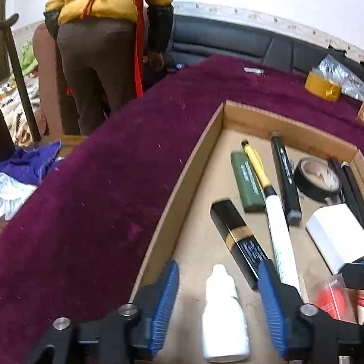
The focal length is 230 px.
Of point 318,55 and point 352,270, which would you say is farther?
point 318,55

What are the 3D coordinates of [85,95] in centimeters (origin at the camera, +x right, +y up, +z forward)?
(-41.2, 36.7, 85.9)

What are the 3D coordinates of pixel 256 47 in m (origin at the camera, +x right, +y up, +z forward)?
(0.438, 0.897, 1.252)

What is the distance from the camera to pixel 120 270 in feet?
0.483

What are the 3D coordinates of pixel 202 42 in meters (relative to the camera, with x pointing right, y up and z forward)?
(0.102, 0.945, 1.337)

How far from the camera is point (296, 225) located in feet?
0.613

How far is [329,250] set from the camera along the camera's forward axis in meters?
0.152

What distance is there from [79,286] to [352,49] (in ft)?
6.403

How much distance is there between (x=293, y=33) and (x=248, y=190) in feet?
5.529

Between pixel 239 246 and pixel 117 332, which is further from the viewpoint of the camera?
pixel 239 246

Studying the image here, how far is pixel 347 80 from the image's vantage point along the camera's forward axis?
3.352 ft

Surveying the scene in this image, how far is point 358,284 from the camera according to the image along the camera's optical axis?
109 millimetres

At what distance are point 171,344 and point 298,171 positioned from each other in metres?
0.205

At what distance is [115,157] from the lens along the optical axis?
0.770 feet

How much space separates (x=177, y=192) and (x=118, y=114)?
20.0 cm

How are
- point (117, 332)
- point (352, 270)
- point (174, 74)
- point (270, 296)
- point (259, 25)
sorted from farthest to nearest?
point (259, 25), point (174, 74), point (352, 270), point (270, 296), point (117, 332)

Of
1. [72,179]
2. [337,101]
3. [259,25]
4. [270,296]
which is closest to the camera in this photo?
[270,296]

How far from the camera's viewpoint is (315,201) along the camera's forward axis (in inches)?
8.34

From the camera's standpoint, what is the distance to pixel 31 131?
710mm

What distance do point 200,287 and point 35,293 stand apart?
121mm

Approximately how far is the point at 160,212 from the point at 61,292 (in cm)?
10.2

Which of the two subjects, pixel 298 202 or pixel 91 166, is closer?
pixel 298 202

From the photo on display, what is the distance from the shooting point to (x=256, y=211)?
0.195 metres
